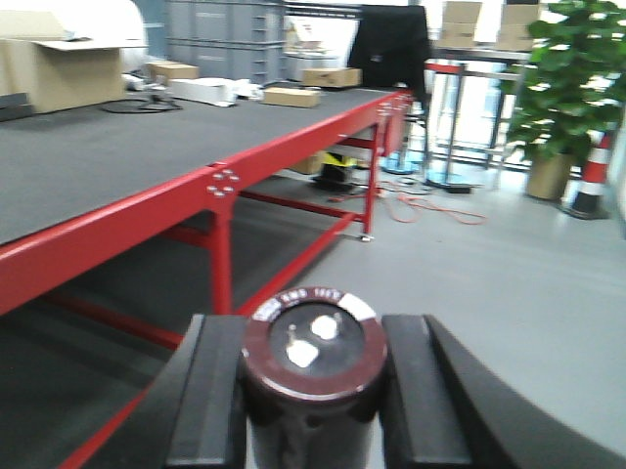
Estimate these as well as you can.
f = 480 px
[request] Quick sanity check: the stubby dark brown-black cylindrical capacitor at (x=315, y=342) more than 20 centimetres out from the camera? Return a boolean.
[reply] false
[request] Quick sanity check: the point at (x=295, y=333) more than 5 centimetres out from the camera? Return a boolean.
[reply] true
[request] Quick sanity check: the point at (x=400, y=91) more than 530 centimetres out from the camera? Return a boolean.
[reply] false
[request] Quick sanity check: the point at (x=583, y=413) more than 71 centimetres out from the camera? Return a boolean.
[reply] true
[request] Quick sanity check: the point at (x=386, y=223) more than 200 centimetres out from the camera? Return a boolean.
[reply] true
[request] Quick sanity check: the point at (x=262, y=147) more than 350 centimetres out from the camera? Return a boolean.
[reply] false
